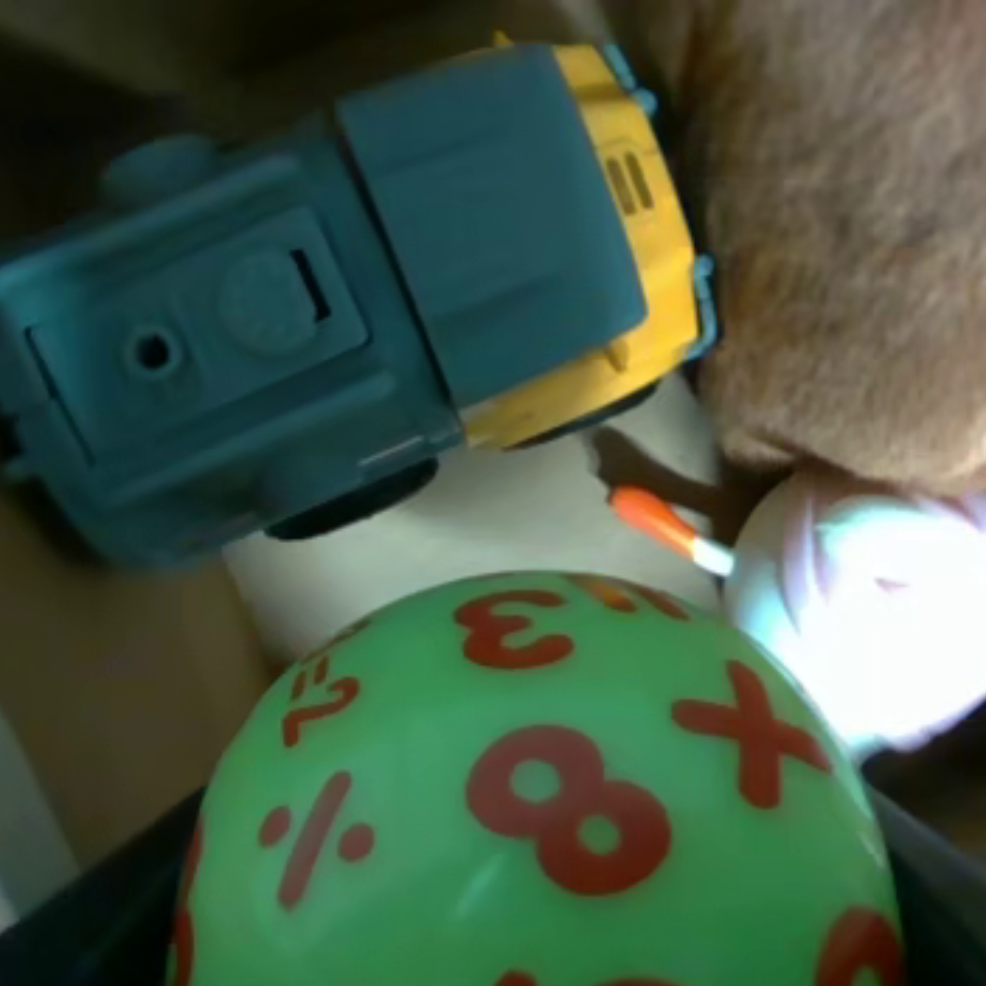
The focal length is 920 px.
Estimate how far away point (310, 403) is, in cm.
10.8
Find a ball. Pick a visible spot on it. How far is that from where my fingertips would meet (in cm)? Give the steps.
Where the fingertips would meet: at (511, 829), depth: about 9.5 cm
Ball: at (535, 824), depth: about 6.2 cm
Ahead = object depth - fingertip depth = 6.2 - 9.5 = -3.3 cm
Right of the fingertips: about 0.2 cm
Down from the fingertips: about -1.2 cm
Straight-line distance = sqrt(ahead^2 + right^2 + down^2) = sqrt((-3.3)^2 + 0.2^2 + (-1.2)^2) = 3.5 cm
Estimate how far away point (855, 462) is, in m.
0.133
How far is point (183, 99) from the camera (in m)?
0.164
